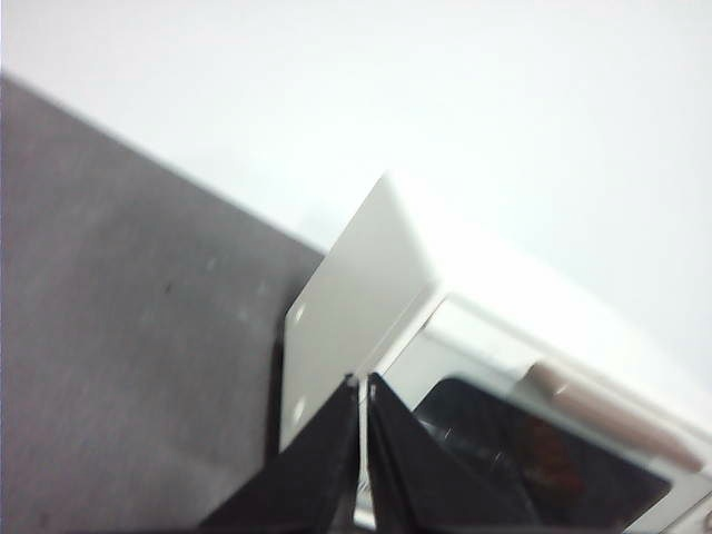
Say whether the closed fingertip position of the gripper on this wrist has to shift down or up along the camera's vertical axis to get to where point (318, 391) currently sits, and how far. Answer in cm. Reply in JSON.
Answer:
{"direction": "down", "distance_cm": 5.7}

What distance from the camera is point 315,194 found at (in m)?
0.740

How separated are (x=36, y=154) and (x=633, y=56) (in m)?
0.739

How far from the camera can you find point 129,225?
0.533 m

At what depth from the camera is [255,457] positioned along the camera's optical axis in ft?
1.226

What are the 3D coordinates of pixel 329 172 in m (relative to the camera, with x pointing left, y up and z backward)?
(0.050, 0.136, -0.726)

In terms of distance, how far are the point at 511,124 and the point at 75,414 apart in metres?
0.624

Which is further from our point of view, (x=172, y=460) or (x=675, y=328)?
(x=675, y=328)

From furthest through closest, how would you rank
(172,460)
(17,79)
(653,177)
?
(653,177), (17,79), (172,460)

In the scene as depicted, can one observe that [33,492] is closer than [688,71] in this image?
Yes

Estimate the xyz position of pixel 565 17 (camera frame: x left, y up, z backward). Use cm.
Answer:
(-25.7, 32.0, -64.9)

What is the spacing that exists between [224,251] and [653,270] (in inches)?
27.55

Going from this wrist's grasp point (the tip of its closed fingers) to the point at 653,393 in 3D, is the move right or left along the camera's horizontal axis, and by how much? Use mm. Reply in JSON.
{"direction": "right", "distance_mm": 189}

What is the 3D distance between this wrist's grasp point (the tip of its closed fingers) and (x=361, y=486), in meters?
0.214

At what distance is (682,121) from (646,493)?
56.8cm

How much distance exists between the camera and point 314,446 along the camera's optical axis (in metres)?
0.084

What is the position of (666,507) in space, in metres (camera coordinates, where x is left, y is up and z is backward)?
(-0.234, -0.186, -0.391)

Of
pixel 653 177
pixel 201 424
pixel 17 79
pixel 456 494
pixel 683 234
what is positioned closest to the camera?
pixel 456 494

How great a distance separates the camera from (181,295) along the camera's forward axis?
48.5 cm

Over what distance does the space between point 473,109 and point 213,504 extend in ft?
1.903

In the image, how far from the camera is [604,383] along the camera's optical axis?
1.024 feet

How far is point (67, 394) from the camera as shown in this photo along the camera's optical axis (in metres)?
0.325

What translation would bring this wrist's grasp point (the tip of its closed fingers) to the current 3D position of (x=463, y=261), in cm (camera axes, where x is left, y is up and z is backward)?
(-6.4, 3.0, -19.2)

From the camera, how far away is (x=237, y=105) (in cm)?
67.1

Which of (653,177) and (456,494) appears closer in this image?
(456,494)

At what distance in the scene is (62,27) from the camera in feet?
2.001

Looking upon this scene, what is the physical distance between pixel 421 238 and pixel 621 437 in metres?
0.168
